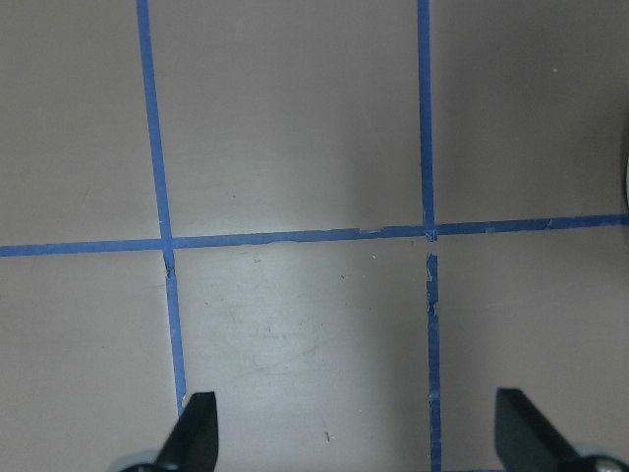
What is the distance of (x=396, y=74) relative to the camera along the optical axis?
38.9 centimetres

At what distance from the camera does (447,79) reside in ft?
1.273

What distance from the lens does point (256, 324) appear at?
42.4 centimetres

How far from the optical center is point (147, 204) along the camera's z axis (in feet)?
1.353

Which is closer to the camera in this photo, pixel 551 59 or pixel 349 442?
pixel 551 59

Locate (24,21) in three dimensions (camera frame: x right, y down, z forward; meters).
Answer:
(-0.255, -0.188, 0.394)

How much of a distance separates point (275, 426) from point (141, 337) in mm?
153

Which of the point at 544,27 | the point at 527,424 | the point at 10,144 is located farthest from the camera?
the point at 10,144

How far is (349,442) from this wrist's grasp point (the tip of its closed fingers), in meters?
0.308

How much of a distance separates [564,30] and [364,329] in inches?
12.10

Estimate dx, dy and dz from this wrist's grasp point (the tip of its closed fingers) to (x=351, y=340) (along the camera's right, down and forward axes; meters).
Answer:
(0.019, 0.038, 0.262)

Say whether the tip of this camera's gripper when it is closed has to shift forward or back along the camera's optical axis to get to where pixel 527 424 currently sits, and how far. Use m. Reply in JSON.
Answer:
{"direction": "back", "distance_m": 0.039}

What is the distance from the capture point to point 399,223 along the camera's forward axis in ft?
1.333

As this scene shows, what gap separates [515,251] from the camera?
40.6 centimetres

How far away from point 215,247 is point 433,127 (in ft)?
0.724

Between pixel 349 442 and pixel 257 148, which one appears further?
pixel 349 442

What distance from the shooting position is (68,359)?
435 mm

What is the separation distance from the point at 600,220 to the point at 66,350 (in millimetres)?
504

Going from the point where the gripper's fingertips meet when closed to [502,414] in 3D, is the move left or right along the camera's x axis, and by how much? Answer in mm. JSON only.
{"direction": "right", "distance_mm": 44}

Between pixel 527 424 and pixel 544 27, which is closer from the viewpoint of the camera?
pixel 527 424

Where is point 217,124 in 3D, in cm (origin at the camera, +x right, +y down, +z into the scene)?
(-8.7, -10.0, 40.1)

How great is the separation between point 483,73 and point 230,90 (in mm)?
216

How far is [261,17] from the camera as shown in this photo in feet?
1.269

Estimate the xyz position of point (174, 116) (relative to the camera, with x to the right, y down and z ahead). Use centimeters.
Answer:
(-12.6, -10.7, 40.1)

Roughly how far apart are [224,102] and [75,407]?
1.066 ft

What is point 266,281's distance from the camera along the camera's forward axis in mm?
418

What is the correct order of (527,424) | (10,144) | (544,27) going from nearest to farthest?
(527,424) < (544,27) < (10,144)
